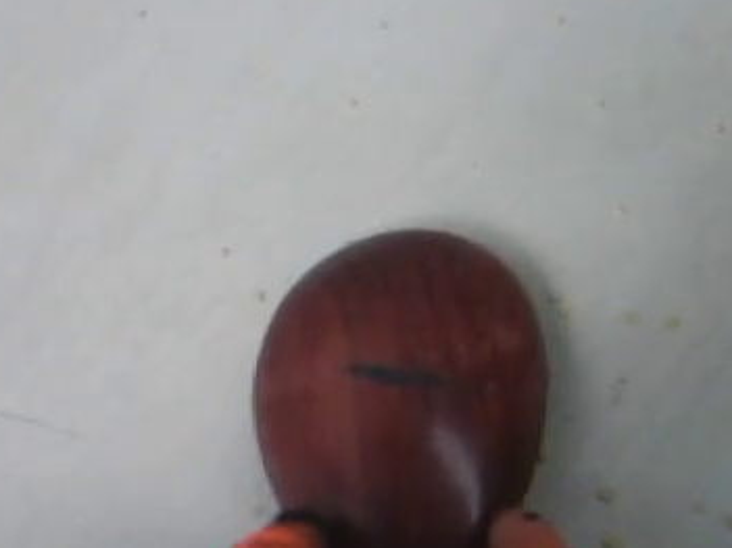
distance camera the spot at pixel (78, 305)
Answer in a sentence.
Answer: Its depth is about 14.5 cm.
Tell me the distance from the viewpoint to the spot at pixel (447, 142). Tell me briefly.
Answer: About 15.8 cm from the camera.
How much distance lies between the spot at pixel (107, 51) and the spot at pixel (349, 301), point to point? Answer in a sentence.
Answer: I get 6.9 cm.
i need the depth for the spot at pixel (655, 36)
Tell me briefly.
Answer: Roughly 16.9 cm.
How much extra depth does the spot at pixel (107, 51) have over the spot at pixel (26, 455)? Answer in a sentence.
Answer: It's 3.6 cm farther away.
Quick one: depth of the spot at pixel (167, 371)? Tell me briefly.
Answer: Close to 13.9 cm.
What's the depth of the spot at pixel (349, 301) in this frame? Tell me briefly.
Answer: 12.9 cm.
